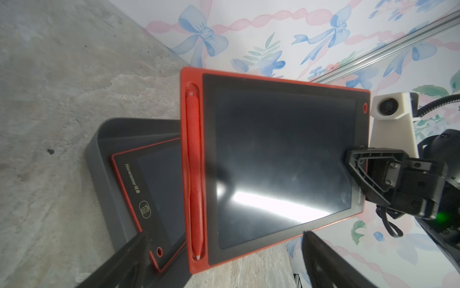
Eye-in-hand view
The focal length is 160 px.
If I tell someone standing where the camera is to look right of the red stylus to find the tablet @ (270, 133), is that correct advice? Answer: Yes.
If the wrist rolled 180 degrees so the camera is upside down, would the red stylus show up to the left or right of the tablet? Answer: Right.
